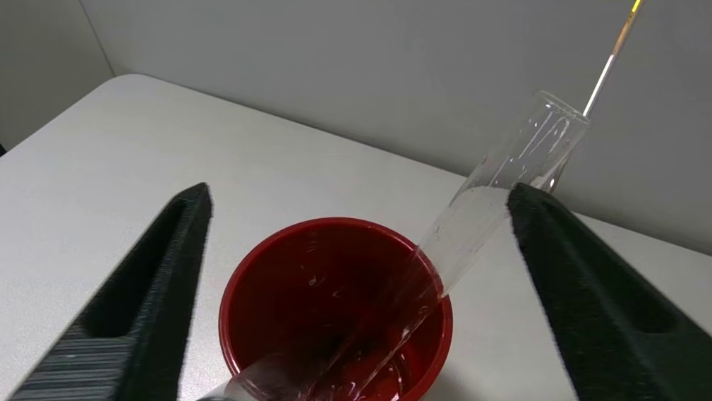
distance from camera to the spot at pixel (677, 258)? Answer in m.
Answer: 0.290 meters
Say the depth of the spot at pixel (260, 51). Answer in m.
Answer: 0.346 meters
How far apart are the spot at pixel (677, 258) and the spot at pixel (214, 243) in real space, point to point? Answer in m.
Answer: 0.290 meters
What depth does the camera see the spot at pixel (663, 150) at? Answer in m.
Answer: 0.267 meters
